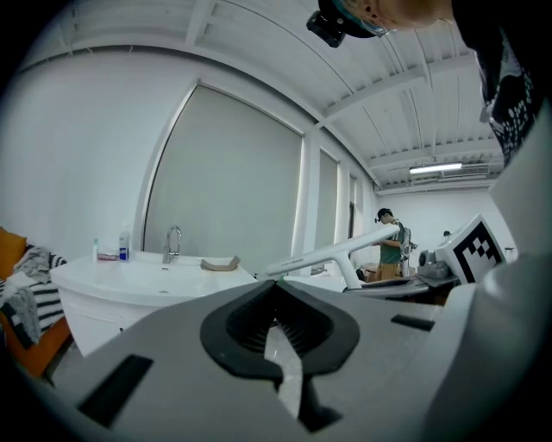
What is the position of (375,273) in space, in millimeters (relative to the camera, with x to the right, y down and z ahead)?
(1840, 984, 1966)

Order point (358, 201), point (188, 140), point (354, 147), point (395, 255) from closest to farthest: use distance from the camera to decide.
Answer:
point (188, 140) < point (395, 255) < point (354, 147) < point (358, 201)

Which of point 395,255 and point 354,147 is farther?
point 354,147

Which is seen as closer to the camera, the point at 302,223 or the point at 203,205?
the point at 203,205

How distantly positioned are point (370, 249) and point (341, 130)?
310.9cm

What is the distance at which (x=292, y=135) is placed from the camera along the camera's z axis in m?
1.669

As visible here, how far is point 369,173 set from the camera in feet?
9.104

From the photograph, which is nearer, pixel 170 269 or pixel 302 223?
pixel 170 269

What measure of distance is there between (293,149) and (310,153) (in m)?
0.233

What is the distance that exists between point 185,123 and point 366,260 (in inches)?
171.16

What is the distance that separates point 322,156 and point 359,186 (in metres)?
1.414

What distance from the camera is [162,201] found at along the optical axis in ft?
2.785

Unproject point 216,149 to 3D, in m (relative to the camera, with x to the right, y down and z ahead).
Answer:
(-0.575, -0.674, 1.092)

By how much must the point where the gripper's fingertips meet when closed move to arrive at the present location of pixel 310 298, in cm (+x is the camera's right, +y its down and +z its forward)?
(1.4, -0.5, -3.7)

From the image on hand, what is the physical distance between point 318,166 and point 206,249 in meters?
1.733

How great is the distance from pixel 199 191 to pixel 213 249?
542 millimetres

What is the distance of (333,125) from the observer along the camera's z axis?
1.706 meters

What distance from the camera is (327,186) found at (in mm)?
2150

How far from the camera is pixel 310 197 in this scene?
1601 millimetres

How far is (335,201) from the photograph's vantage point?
91.22 inches

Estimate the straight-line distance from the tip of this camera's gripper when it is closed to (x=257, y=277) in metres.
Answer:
1.410

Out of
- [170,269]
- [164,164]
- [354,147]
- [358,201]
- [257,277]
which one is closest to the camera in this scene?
[170,269]

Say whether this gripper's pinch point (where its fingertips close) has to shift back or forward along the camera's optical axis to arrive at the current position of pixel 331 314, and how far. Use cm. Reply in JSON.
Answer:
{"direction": "back", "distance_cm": 5.3}

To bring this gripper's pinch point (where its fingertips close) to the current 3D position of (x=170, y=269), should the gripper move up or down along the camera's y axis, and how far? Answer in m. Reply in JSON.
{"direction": "down", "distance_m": 0.255}

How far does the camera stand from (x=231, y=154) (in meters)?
1.185

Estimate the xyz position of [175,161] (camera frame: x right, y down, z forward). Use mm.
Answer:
(-855, -497, 889)

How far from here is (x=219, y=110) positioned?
106.6 centimetres
